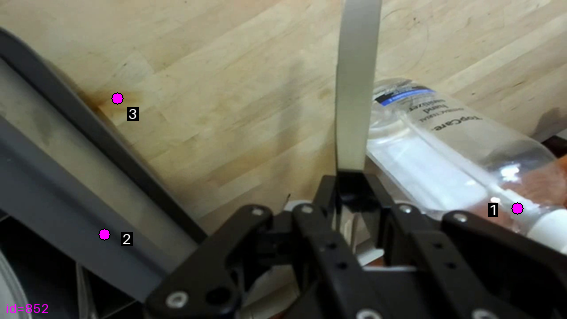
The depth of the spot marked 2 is 8 inches.
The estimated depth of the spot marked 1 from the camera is 8 inches.
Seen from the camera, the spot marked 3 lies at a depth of 12 inches.
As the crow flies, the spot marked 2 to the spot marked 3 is 6 inches.
